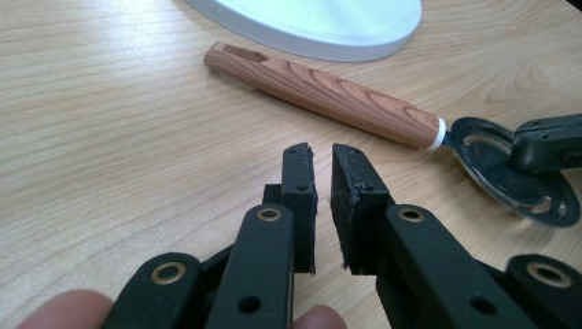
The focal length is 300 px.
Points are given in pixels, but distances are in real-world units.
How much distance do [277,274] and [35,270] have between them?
0.08 meters

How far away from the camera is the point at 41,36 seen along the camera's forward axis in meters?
0.13

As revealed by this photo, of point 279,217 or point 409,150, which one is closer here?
point 279,217

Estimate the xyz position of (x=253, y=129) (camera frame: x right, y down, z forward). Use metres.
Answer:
(-0.017, -0.016, 0.138)

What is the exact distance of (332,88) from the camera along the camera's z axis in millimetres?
144

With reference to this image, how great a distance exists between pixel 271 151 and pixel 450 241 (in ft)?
0.29

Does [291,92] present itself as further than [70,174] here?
Yes

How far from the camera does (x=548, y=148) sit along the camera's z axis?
146mm

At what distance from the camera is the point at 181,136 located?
12.5 centimetres

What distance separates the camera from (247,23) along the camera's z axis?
0.536 ft

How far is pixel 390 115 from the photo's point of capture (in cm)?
14.4

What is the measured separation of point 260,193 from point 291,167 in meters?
0.04

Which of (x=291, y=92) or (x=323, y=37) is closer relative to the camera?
(x=291, y=92)

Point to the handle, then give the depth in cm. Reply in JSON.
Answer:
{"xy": [330, 96], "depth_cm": 14.5}

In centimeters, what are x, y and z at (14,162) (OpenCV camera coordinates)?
(-9.5, -0.1, 10.1)

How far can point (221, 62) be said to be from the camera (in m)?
0.14

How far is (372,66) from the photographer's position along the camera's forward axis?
19.2cm

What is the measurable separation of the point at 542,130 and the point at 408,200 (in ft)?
0.27
